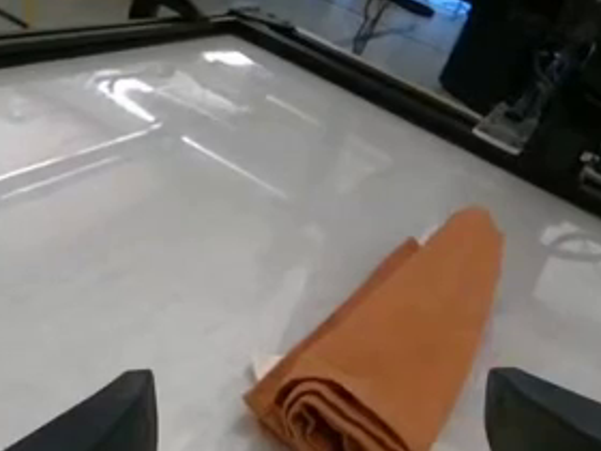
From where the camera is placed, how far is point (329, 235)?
0.43 meters

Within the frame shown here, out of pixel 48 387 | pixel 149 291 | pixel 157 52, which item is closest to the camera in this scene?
pixel 48 387

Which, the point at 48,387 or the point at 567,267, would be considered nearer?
the point at 48,387

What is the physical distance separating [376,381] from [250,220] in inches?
6.67

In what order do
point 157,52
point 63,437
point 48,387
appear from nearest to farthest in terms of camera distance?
point 63,437
point 48,387
point 157,52

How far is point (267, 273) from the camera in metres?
0.36

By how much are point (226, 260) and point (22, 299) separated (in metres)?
0.11

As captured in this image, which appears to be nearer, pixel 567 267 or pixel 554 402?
pixel 554 402

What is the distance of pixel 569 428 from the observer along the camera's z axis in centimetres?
8.3

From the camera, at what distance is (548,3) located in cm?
54.5

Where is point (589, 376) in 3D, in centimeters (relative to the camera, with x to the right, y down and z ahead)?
(16.0, 8.5, 39.1)

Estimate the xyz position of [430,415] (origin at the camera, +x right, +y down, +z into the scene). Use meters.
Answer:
(0.049, 0.072, 0.262)

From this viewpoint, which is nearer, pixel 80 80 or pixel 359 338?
pixel 359 338

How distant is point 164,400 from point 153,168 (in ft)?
0.63

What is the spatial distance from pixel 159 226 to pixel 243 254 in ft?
0.15

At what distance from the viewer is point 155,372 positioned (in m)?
0.27

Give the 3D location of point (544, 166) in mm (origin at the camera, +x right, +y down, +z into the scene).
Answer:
(220, -52, 654)

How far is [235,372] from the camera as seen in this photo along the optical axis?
0.936 ft

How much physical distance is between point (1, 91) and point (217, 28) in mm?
334

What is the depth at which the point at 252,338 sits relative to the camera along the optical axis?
310 millimetres

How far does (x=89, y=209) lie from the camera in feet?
1.16

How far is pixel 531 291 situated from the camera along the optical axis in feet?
1.51

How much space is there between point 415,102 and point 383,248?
29.9cm
